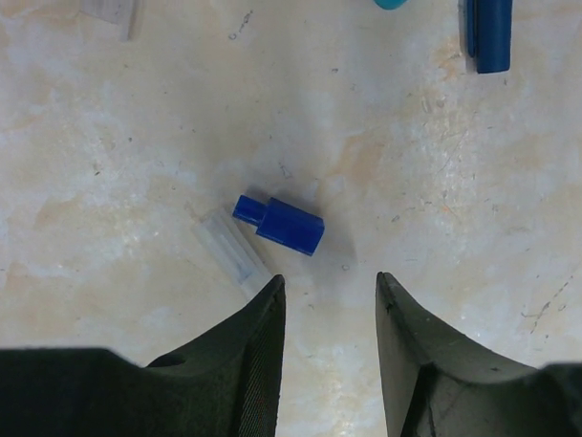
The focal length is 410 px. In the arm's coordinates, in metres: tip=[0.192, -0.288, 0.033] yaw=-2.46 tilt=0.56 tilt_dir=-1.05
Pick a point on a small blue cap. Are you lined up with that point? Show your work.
Small blue cap: pixel (291, 227)
Going straight down, the gripper lands at: (328, 260)
Offset right in the image ≈ -0.014 m
Offset up in the image ≈ 0.019 m
Image right, in the arm's axes = (cos(yaw), sin(yaw)) = (cos(-2.46), sin(-2.46)) = (-0.777, -0.630)
Image up, in the arm's axes = (-sin(yaw), cos(yaw)) = (0.630, -0.777)
Move = offset right · image right + offset up · image up = -0.014 · (-0.777, -0.630) + 0.019 · (0.630, -0.777) = (0.023, -0.006) m
Target = tip + move = (0.192, -0.288) + (0.023, -0.006) = (0.215, -0.294) m
Distance to move = √(0.023² + (-0.006)²) = 0.024 m
Lined up (within 0.02 m)? 0.024 ≥ 0.02, so no
